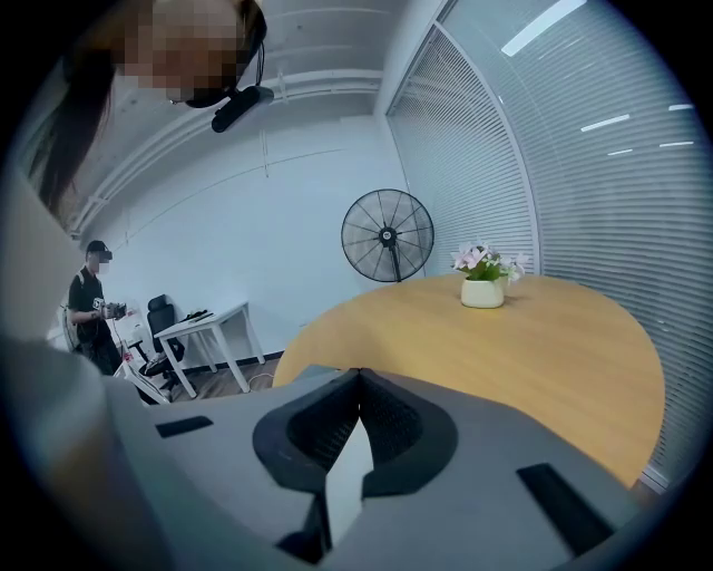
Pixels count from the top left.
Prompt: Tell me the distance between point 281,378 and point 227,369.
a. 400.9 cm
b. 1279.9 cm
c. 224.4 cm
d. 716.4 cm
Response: c.

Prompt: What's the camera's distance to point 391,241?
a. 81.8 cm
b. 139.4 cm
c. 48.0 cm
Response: b.

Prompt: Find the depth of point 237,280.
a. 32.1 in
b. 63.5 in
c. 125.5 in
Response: b.

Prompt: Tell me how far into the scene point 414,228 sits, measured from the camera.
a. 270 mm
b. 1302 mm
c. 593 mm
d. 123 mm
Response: b.

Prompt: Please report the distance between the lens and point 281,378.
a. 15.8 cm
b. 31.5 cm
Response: b.

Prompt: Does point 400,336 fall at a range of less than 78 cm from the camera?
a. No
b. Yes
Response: b.

